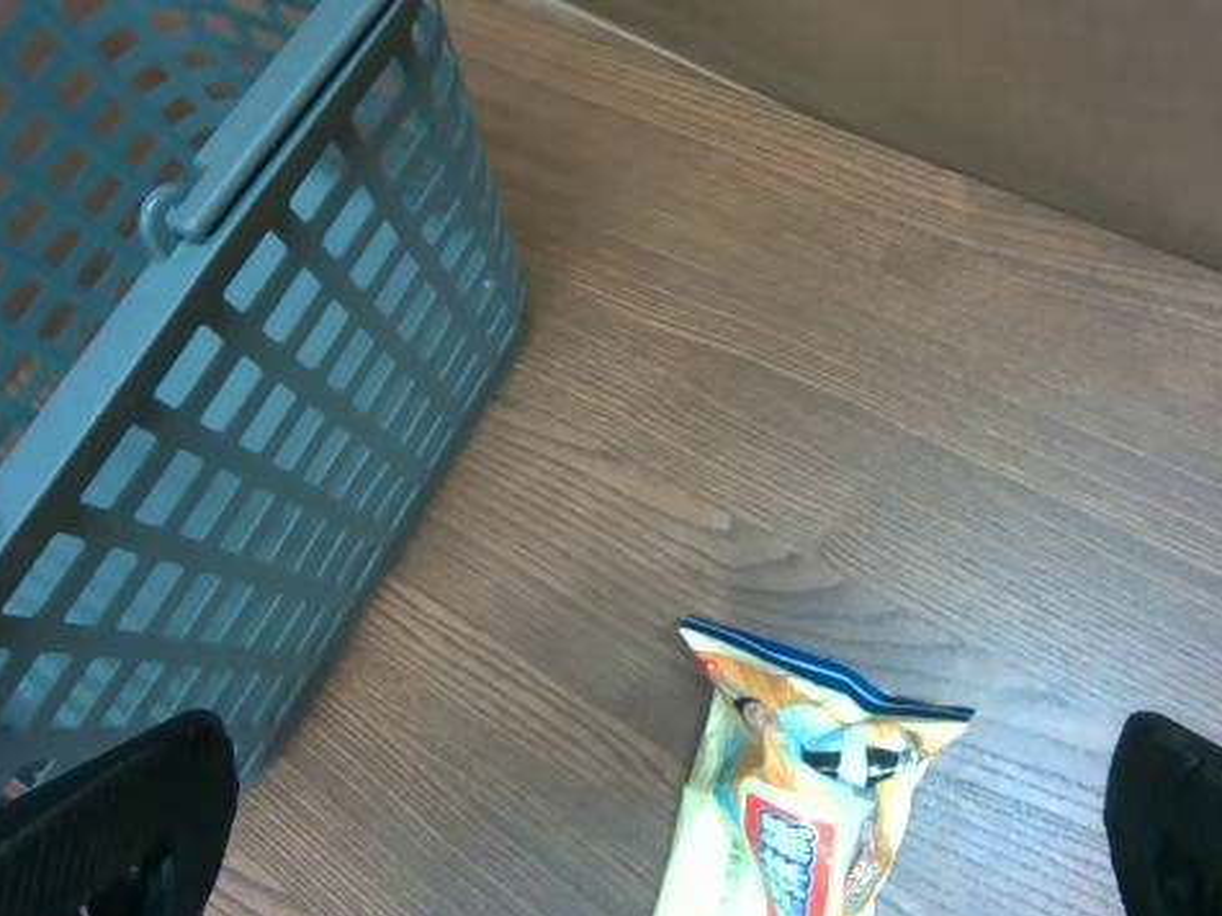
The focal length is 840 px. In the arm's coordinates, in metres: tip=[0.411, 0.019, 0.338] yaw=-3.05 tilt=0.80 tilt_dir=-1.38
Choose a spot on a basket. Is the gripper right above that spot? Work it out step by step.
Basket: at (176, 279)
Spot straight below the gripper: (722, 761)
Error right in the picture ≈ -0.136 m
Error up in the picture ≈ 0.120 m
Picture right, in the arm's axes = (cos(yaw), sin(yaw)) = (cos(-3.05), sin(-3.05)) = (-0.996, -0.091)
Picture up, in the arm's axes = (-sin(yaw), cos(yaw)) = (0.091, -0.996)
Move = error right * picture right + error up * picture up = -0.136 * (-0.996, -0.091) + 0.120 * (0.091, -0.996) = (0.146, -0.107) m
Goal = tip + move = (0.411, 0.019) + (0.146, -0.107) = (0.557, -0.088) m
Length of the move = sqrt(0.146^2 + (-0.107)^2) = 0.181 m
Lined up (within 0.02 m)? 0.181 >= 0.02, so no
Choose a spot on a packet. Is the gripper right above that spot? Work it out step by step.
Packet: at (816, 744)
Spot straight below the gripper: (722, 761)
Error right in the picture ≈ 0.041 m
Error up in the picture ≈ 0.007 m
Picture right, in the arm's axes = (cos(yaw), sin(yaw)) = (cos(-3.05), sin(-3.05)) = (-0.996, -0.091)
Picture up, in the arm's axes = (-sin(yaw), cos(yaw)) = (0.091, -0.996)
Move = error right * picture right + error up * picture up = 0.041 * (-0.996, -0.091) + 0.007 * (0.091, -0.996) = (-0.040, -0.011) m
Goal = tip + move = (0.411, 0.019) + (-0.040, -0.011) = (0.371, 0.008) m
Length of the move = sqrt((-0.040)^2 + (-0.011)^2) = 0.041 m
Lined up (within 0.02 m)? 0.041 >= 0.02, so no
